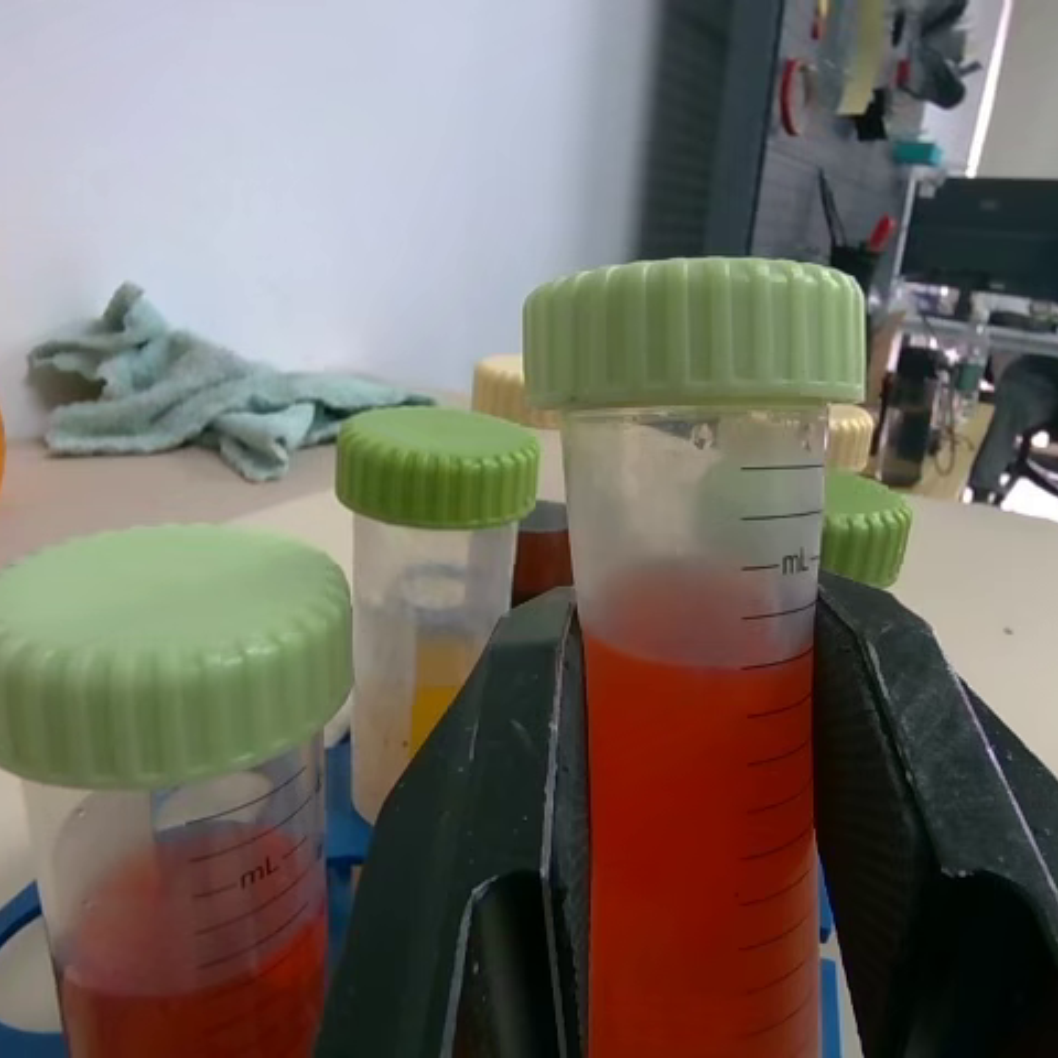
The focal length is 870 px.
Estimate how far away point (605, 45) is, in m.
0.999
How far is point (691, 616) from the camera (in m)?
0.080
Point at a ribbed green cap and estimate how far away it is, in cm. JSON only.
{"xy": [691, 329], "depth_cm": 7.4}
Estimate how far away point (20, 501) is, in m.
0.419
